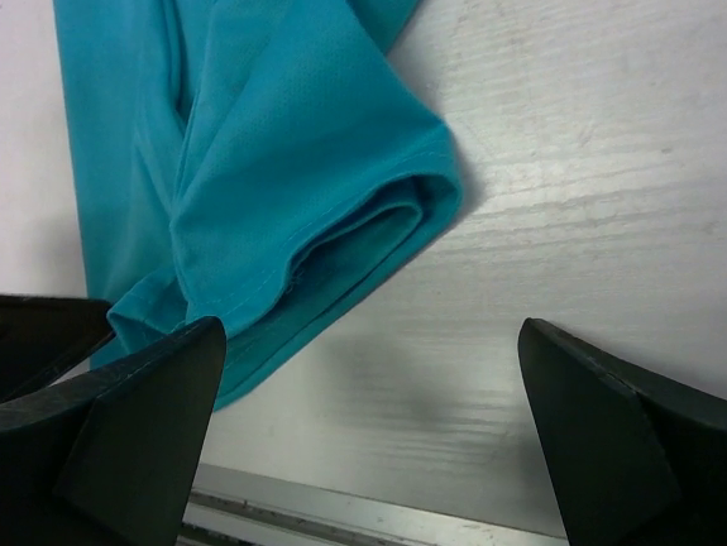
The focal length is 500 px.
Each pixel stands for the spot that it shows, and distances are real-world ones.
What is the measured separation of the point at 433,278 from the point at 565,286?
0.137 feet

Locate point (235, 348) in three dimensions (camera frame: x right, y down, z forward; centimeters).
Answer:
(-5.0, 3.0, 19.6)

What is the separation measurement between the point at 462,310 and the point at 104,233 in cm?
19.4

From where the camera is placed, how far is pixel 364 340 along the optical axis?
0.178m

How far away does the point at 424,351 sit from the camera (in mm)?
166

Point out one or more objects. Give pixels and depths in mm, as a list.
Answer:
- teal t-shirt [286, 201]: 183 mm

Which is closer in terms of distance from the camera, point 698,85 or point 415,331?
point 698,85

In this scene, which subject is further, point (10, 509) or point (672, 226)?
point (672, 226)

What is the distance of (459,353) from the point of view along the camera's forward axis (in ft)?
0.526

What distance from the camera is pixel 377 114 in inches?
6.40

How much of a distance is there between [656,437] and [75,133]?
295mm

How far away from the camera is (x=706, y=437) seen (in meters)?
0.064

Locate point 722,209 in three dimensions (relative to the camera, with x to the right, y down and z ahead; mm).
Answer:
(92, -16, 124)

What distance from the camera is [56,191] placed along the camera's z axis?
0.914 ft

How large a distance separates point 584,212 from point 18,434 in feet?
0.451

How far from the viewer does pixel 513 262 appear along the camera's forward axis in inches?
5.94

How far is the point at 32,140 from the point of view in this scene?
293 mm

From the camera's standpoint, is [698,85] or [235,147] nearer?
[698,85]
